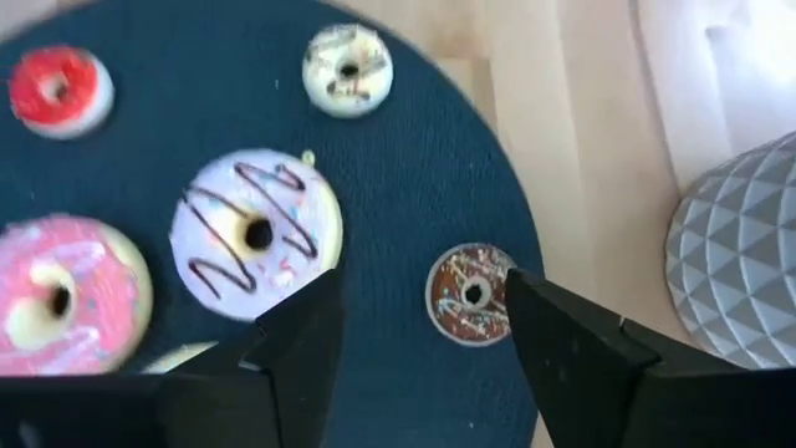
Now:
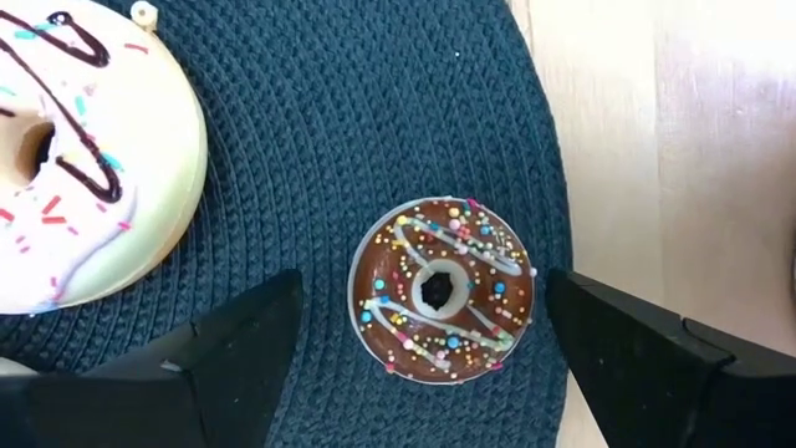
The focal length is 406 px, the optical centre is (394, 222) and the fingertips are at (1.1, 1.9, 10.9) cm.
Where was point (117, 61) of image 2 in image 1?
[308, 187]
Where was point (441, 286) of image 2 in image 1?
[475, 292]
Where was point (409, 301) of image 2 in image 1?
[461, 299]
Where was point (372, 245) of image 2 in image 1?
[439, 271]
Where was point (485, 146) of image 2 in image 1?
[490, 213]
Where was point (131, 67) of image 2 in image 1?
[313, 189]
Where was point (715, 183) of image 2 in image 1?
[618, 228]
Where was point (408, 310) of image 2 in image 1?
[461, 304]
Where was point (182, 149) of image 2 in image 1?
[337, 228]
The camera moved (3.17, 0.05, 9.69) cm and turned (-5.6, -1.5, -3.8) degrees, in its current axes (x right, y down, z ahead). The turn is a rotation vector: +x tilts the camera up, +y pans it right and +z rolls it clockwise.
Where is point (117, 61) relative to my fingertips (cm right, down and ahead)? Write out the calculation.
In image 1: (308, 187)
Lens distortion: small
Corrected for the turn = (308, 187) rotated by (5.6, 1.5, 3.8) degrees = (322, 142)
Shift in x = 322 − 117 = 205 px
Pixels from centre = 322 − 394 = -72 px
Depth = (focal length × move right − pixels from centre × move ahead) ÷ shift = (406 × 3.17 − (-72) × 9.69) ÷ 205 = (1287.02 − (-697.68)) ÷ 205 = 1984.7 ÷ 205 = 9.7 cm
Right of the camera = (x − centre x) × depth ÷ focal length = (117 − 394) × 9.7 ÷ 406 = -6.6 cm
Down from the camera = (y − centre y) × depth ÷ focal length = (61 − 222) × 9.7 ÷ 406 = -3.8 cm
Offset = (right, down, depth) − fingertips = (-6.6, -3.8, 9.7) − (1.1, 1.9, 10.9) = (-7.7, -5.7, -1.2) cm
Between the fingers? no
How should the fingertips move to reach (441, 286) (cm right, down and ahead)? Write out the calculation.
In image 1: (475, 292)
Lens distortion: small
Corrected for the turn = (475, 292) rotated by (5.6, 1.5, 3.8) degrees = (482, 257)
Shift in x = 482 − 441 = 41 px
Pixels from centre = 482 − 394 = 88 px
Depth = (focal length × move right − pixels from centre × move ahead) ÷ shift = (406 × 3.17 − 88 × 9.69) ÷ 41 = (1287.02 − 852.72) ÷ 41 = 434.3 ÷ 41 = 10.6 cm
Right of the camera = (x − centre x) × depth ÷ focal length = (441 − 394) × 10.6 ÷ 406 = 1.2 cm
Down from the camera = (y − centre y) × depth ÷ focal length = (286 − 222) × 10.6 ÷ 406 = 1.7 cm
Offset = (right, down, depth) − fingertips = (1.2, 1.7, 10.6) − (1.1, 1.9, 10.9) = (0.1, -0.2, -0.3) cm
Between the fingers? yes
